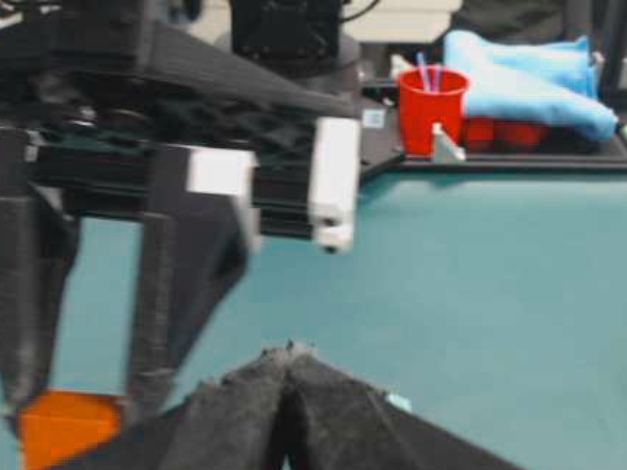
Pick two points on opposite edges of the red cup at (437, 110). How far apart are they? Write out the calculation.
Physical span ≈ 5.5 cm
Endpoints: (399, 114), (463, 108)
Span in the image = √((463 - 399)² + (114 - 108)²) = 64 px
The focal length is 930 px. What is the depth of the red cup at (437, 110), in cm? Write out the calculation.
Depth = focal length × physical span / span in the image = 930 × 5.5 / 64 = 79.9 cm
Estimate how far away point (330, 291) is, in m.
0.610
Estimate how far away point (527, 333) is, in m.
0.577
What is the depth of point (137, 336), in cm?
21.2
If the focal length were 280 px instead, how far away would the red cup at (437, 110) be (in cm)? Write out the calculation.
Depth = focal length × physical span / span in the image = 280 × 5.5 / 64 = 24.1 cm
